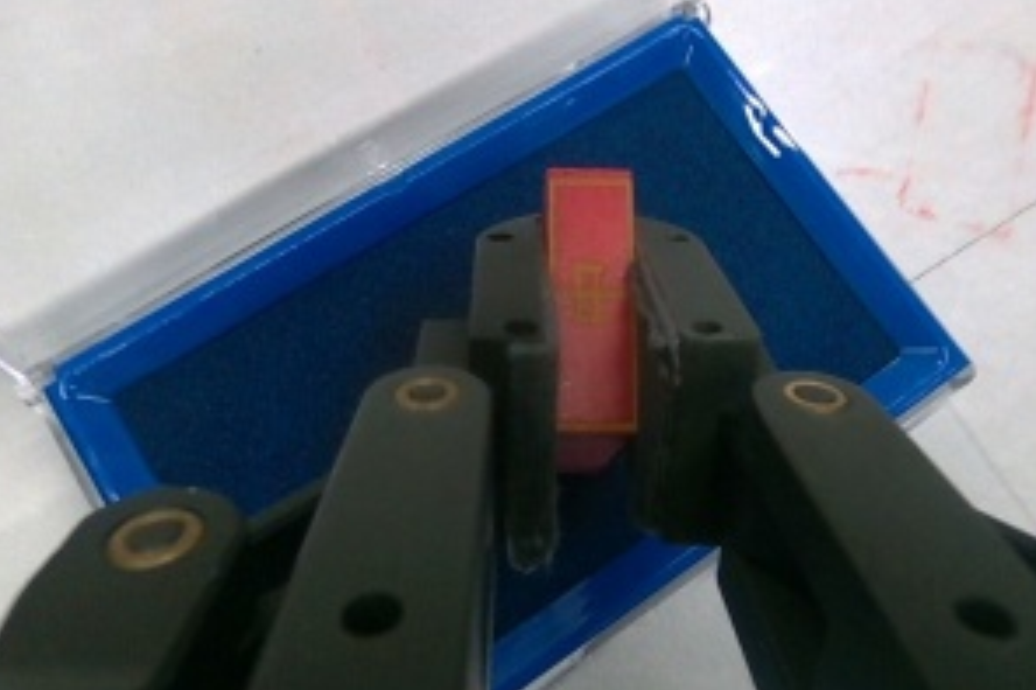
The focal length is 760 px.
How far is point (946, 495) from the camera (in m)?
0.066
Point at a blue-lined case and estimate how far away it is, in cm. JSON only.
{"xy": [313, 394], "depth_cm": 12.5}
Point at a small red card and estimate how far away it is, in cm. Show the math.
Location: (593, 313)
Edge pixels: (589, 169), (589, 471)
Apparent size = 471 − 169 = 302 px
True size ≈ 4.2 cm
Distance from the camera = focal length × true size / apparent size = 760 × 4.2 / 302 = 10.6 cm
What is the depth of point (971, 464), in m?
0.142
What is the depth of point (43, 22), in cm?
15.4
